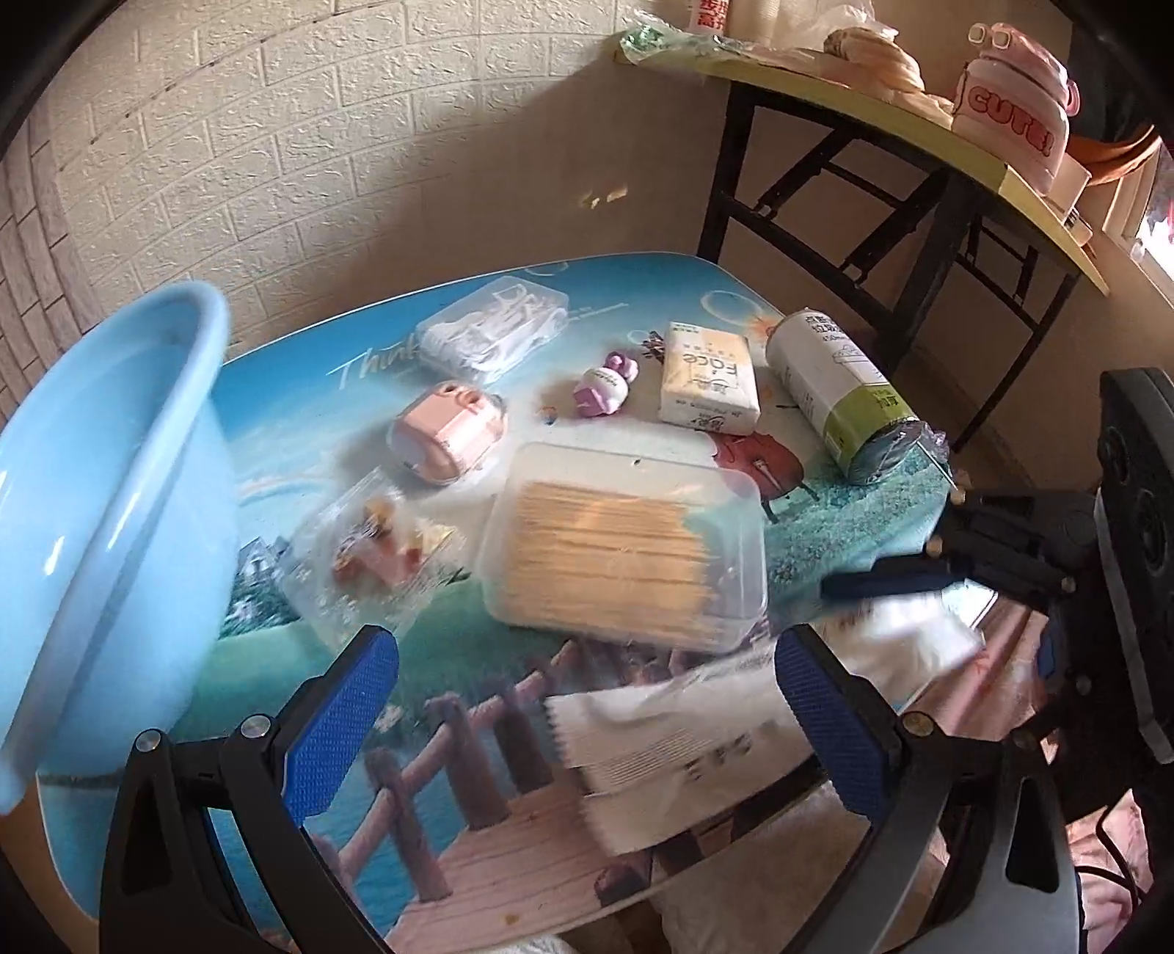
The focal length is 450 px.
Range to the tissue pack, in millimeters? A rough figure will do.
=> About 208 mm
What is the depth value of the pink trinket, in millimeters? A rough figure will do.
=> About 208 mm
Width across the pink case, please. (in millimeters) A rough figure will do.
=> About 47 mm
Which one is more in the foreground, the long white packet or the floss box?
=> The long white packet
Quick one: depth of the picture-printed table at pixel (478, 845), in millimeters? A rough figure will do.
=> About 108 mm
